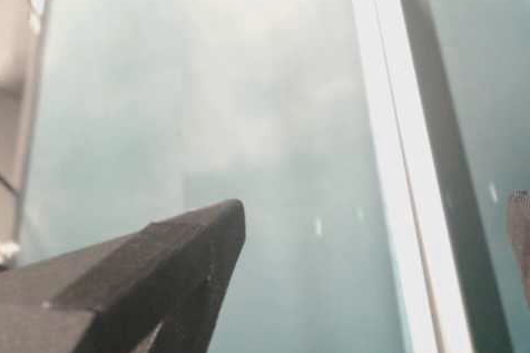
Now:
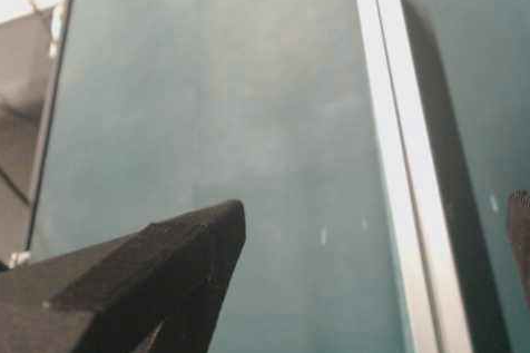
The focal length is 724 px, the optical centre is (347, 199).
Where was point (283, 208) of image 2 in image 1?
[276, 198]
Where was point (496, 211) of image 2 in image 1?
[495, 202]
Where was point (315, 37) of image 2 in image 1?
[307, 16]
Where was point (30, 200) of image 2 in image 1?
[16, 189]
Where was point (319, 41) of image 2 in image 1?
[310, 20]
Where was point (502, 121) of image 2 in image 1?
[502, 106]
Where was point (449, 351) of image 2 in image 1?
out of view
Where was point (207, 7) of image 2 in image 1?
out of view
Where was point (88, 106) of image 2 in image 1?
[72, 89]
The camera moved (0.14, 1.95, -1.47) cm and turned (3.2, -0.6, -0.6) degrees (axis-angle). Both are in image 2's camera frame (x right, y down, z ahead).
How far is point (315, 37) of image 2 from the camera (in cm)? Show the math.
Match in image 1: (307, 16)
Lens distortion: small
Corrected for the turn = (307, 16) rotated by (-3.2, 0.6, 0.6) degrees = (317, 58)
Shift in y = 58 − 37 = 21 px
Pixels from centre = 58 − 199 = -141 px
Depth = (focal length × move down − pixels from centre × move ahead) / shift = (724 × 1.95 − (-141) × (-1.47)) / 21 = (1411.8 − 207.27) / 21 = 1204.53 / 21 = 57.4 cm
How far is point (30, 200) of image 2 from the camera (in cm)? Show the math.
Match in image 1: (16, 189)
Lens distortion: small
Corrected for the turn = (16, 189) rotated by (-3.2, 0.6, 0.6) degrees = (25, 226)
Shift in y = 226 − 200 = 26 px
Pixels from centre = 226 − 199 = 27 px
Depth = (focal length × move down − pixels from centre × move ahead) / shift = (724 × 1.95 − 27 × (-1.47)) / 26 = (1411.8 − (-39.69)) / 26 = 1451.49 / 26 = 55.8 cm
